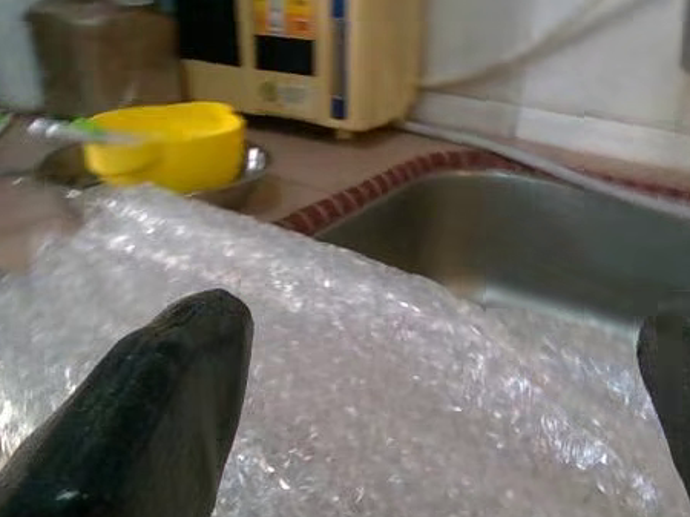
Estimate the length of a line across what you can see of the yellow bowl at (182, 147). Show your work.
Real size ≈ 10.4 cm
Edges: (85, 147), (243, 147)
Apparent size = 243 - 85 = 158 px
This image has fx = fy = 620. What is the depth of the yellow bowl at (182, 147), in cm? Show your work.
Depth = focal length * real size / apparent size = 620 * 10.4 / 158 = 40.8 cm
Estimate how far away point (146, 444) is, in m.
0.063
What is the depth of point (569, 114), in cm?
63.3
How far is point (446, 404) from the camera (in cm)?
21.8
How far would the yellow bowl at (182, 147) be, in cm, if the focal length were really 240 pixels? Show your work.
Depth = focal length * real size / apparent size = 240 * 10.4 / 158 = 15.8 cm
